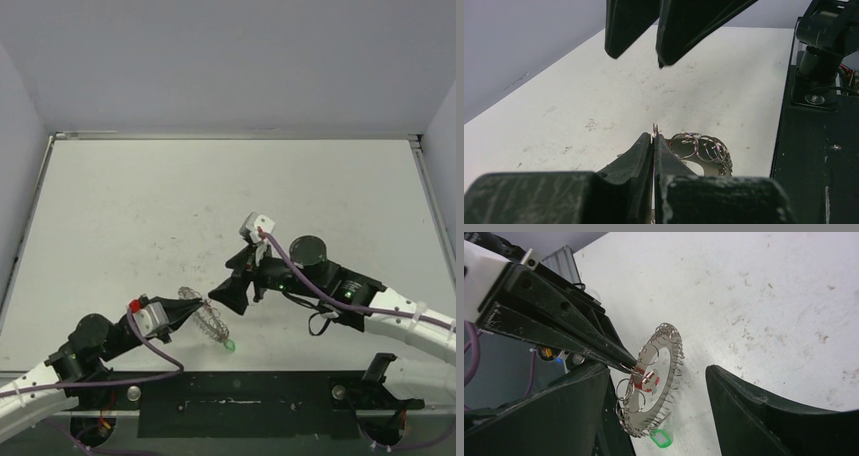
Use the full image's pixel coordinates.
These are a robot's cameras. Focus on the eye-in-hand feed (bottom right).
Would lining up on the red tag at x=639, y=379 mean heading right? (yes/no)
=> no
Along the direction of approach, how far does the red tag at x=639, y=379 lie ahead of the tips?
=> approx. 2.2 cm
